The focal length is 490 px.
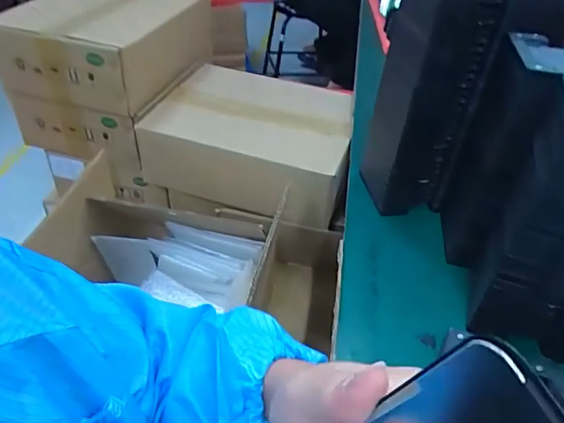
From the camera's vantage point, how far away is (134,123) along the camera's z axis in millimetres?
966

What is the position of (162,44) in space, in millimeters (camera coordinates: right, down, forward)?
(-267, -375, 1087)

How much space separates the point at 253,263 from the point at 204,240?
111 mm

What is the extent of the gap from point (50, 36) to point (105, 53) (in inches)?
4.49

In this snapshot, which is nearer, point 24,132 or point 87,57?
point 87,57

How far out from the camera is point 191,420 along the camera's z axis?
337 mm

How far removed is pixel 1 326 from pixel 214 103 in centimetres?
82.2

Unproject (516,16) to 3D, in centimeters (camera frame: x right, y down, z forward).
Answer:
(27.6, -23.0, 57.0)

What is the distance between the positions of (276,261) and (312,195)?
24.3 cm

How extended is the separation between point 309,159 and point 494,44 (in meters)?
0.369

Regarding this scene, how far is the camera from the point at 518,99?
527mm

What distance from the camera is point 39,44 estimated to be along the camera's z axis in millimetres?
917

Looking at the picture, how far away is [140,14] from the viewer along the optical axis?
3.067 ft

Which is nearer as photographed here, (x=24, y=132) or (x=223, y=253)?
(x=223, y=253)

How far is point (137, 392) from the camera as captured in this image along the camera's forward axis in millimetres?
358

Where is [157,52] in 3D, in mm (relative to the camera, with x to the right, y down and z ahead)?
(-282, -360, 1097)

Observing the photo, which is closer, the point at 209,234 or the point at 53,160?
the point at 209,234

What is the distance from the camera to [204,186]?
98.9cm

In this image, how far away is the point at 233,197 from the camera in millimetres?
983

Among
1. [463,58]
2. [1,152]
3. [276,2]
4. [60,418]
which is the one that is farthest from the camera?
[276,2]

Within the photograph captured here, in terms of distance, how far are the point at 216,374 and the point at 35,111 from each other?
0.944 meters

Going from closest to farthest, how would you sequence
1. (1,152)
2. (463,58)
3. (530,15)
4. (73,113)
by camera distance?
(530,15) → (463,58) → (73,113) → (1,152)

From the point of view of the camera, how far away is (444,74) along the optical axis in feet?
2.216
